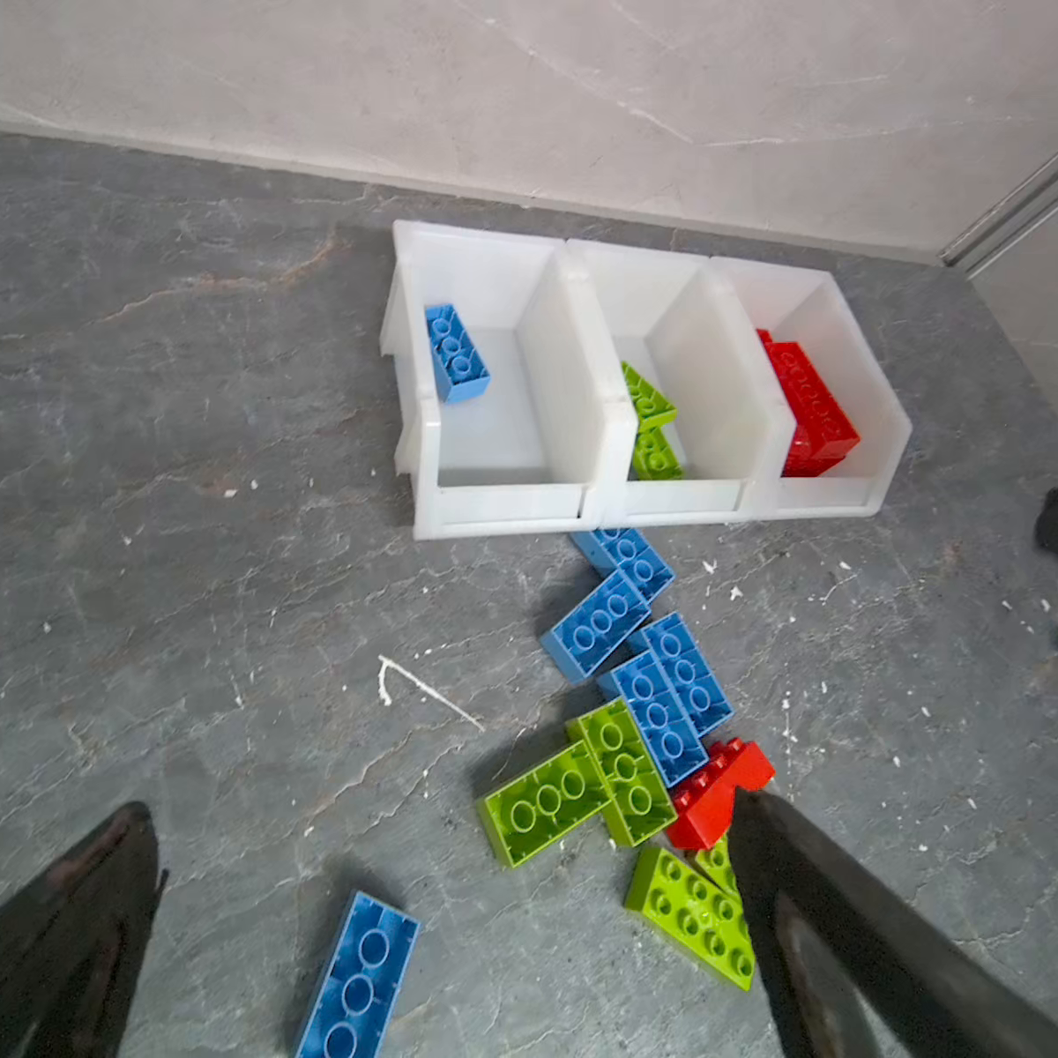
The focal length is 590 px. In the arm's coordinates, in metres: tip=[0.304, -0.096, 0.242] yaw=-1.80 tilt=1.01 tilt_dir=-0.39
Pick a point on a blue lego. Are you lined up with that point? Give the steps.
Blue lego: at (358, 989)
Going straight down, the gripper lands at: (331, 863)
Gap right in the picture ≈ 0.015 m
Gap up in the picture ≈ -0.045 m
Picture right, in the arm's axes = (cos(yaw), sin(yaw)) = (cos(-1.80), sin(-1.80)) = (-0.227, -0.974)
Picture up, in the arm's axes = (-sin(yaw), cos(yaw)) = (0.974, -0.227)
Move = gap right × picture right + gap up × picture up = 0.015 × (-0.227, -0.974) + (-0.045) × (0.974, -0.227) = (-0.047, -0.004) m
Goal = tip + move = (0.304, -0.096) + (-0.047, -0.004) = (0.257, -0.100) m
Length of the move = √((-0.047)² + (-0.004)²) = 0.047 m
Lined up (within 0.02 m)? 0.047 ≥ 0.02, so no
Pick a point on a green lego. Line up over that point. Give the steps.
Green lego: at (693, 912)
Going straight down, the gripper lands at: (331, 863)
Gap right in the picture ≈ 0.184 m
Gap up in the picture ≈ -0.022 m
Picture right, in the arm's axes = (cos(yaw), sin(yaw)) = (cos(-1.80), sin(-1.80)) = (-0.227, -0.974)
Picture up, in the arm's axes = (-sin(yaw), cos(yaw)) = (0.974, -0.227)
Move = gap right × picture right + gap up × picture up = 0.184 × (-0.227, -0.974) + (-0.022) × (0.974, -0.227) = (-0.063, -0.174) m
Goal = tip + move = (0.304, -0.096) + (-0.063, -0.174) = (0.241, -0.270) m
Length of the move = √((-0.063)² + (-0.174)²) = 0.185 m
Lined up before the move (within 0.02 m)? 0.185 ≥ 0.02, so no
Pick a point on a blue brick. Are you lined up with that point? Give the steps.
Blue brick: at (634, 681)
Going straight down, the gripper lands at: (331, 863)
Gap right in the picture ≈ 0.164 m
Gap up in the picture ≈ 0.084 m
Picture right, in the arm's axes = (cos(yaw), sin(yaw)) = (cos(-1.80), sin(-1.80)) = (-0.227, -0.974)
Picture up, in the arm's axes = (-sin(yaw), cos(yaw)) = (0.974, -0.227)
Move = gap right × picture right + gap up × picture up = 0.164 × (-0.227, -0.974) + 0.084 × (0.974, -0.227) = (0.045, -0.179) m
Goal = tip + move = (0.304, -0.096) + (0.045, -0.179) = (0.349, -0.275) m
Length of the move = √(0.045² + (-0.179)²) = 0.185 m
Lined up (within 0.02 m)? 0.185 ≥ 0.02, so no
